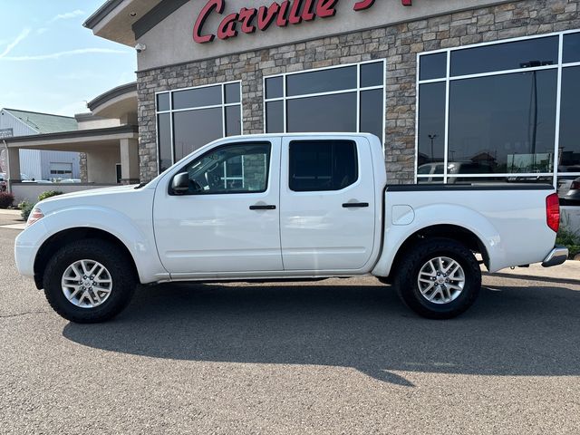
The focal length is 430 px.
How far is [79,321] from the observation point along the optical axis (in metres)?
4.58

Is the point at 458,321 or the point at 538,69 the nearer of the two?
the point at 458,321

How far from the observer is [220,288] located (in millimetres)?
6133

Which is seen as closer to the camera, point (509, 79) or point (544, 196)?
point (544, 196)

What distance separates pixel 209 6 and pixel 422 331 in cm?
1188

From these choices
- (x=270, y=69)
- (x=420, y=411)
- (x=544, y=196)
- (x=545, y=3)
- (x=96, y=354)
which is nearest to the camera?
(x=420, y=411)

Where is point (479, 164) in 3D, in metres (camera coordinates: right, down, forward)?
(4.43, -1.24, 9.99)

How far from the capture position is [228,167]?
15.7 feet

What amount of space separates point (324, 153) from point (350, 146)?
0.30 metres

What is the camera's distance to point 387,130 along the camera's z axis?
10781 mm

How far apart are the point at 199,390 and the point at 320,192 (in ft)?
7.68

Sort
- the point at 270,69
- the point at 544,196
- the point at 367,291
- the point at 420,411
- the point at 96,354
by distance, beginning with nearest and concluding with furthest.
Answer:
the point at 420,411 → the point at 96,354 → the point at 544,196 → the point at 367,291 → the point at 270,69

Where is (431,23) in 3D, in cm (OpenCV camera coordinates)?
(336, -461, 1014)

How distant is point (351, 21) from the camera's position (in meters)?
11.0

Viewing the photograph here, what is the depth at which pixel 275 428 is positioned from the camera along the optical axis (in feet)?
8.92

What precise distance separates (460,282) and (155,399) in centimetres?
333

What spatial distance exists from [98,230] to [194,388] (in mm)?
2278

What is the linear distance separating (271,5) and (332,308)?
963cm

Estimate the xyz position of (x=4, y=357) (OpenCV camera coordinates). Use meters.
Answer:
(-2.54, 1.24, 3.79)

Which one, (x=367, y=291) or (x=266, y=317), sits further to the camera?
(x=367, y=291)

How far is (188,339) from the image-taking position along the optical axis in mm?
4203

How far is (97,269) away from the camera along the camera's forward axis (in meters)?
4.60

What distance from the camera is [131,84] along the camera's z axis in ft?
62.4
